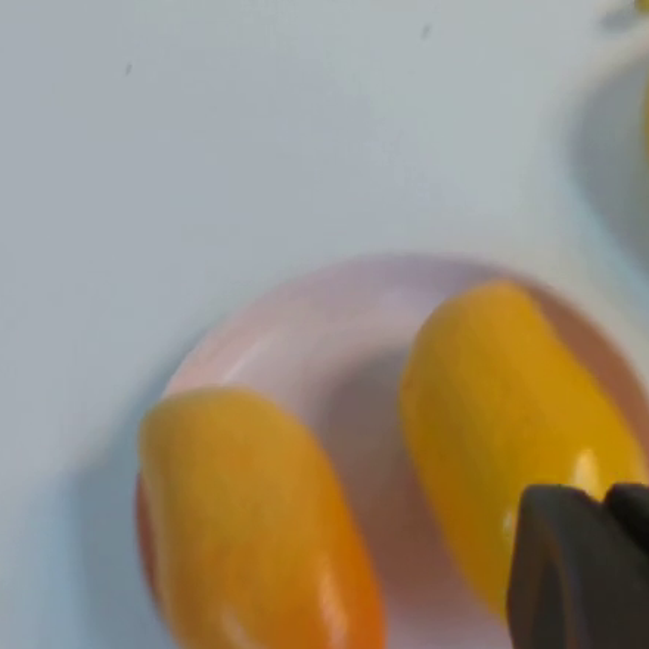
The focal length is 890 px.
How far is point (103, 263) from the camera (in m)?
0.416
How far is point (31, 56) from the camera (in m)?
0.505
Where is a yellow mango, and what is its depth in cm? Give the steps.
Location: (512, 413)
Opposite edges: (428, 499), (588, 371)
Apparent span = √((588 - 428)² + (499 - 371)²) = 205 px
Actual span ≈ 6.5 cm
Distance = focal length × actual span / apparent span = 890 × 6.5 / 205 = 28.2 cm
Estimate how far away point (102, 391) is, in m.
0.380
